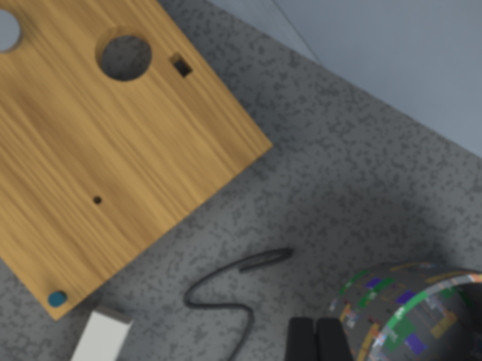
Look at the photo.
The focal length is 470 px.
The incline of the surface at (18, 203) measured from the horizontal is 0 degrees.
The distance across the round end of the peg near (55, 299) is 1.0 centimeters.
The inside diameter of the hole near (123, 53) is 3.7 centimeters.
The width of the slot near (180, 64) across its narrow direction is 0.9 centimeters.
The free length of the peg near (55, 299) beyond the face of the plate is 0.8 centimeters.
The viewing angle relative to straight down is 4 degrees.
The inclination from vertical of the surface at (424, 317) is 90 degrees.
